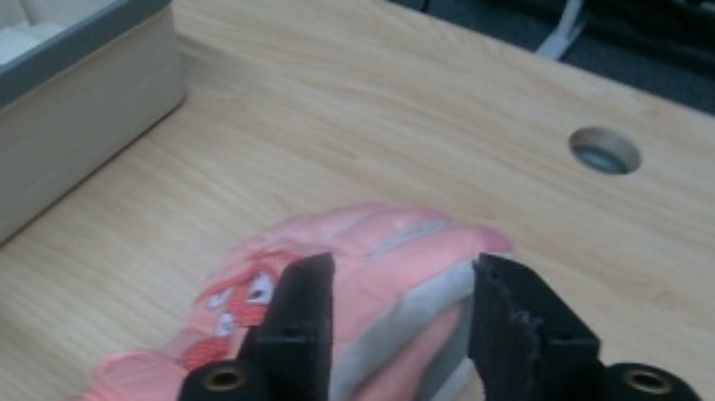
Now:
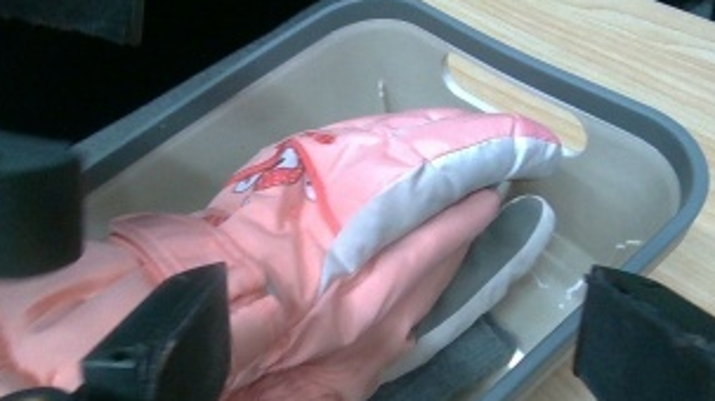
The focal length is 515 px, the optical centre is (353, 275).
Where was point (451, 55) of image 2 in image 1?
out of view
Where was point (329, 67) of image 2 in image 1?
out of view
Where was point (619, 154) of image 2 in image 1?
out of view
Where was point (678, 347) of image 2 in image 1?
on the gripper
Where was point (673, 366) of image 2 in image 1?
on the gripper
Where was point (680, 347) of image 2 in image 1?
on the gripper
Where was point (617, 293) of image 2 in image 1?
on the gripper
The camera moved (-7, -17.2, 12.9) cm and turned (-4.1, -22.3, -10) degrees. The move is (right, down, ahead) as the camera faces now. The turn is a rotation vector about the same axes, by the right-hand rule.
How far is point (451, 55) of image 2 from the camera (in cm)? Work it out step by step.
Match in image 1: out of view, so can't triangulate
Estimated depth ≈ 24.8 cm
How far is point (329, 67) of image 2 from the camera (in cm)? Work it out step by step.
Match in image 1: out of view, so can't triangulate
Estimated depth ≈ 27.4 cm
